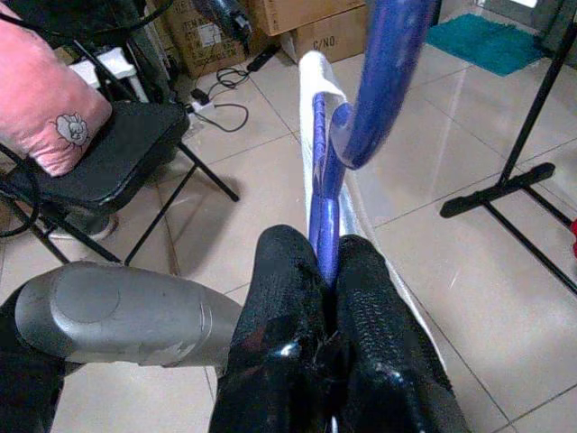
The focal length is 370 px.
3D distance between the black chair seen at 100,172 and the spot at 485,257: 38.2 inches
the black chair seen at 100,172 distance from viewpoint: 32.7 inches
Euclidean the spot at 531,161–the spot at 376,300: 51.4 inches
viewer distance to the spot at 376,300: 2.6 inches
